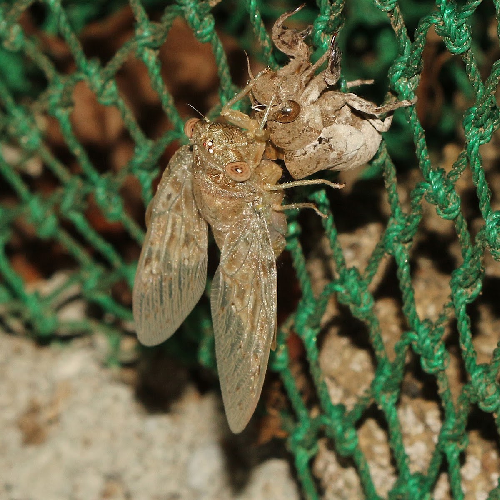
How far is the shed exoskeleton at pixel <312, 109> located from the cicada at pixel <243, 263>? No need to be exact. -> roughly 2 centimeters
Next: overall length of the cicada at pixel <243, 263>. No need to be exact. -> roughly 4 centimeters
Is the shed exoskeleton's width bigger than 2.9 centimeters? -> nope
